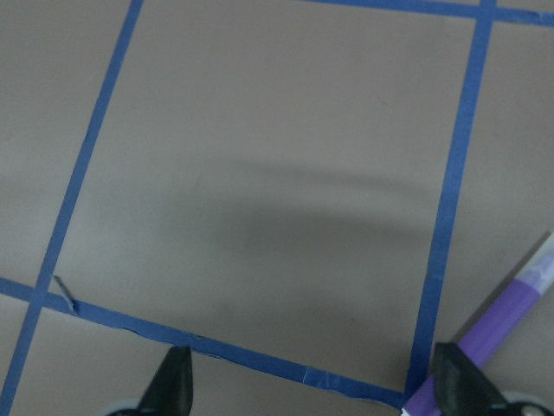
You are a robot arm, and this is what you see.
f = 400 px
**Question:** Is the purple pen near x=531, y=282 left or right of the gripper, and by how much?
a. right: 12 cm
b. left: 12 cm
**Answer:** a

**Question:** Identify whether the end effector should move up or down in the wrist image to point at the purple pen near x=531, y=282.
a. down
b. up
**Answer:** b

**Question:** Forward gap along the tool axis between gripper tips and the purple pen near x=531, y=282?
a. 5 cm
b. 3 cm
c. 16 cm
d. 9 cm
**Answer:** a

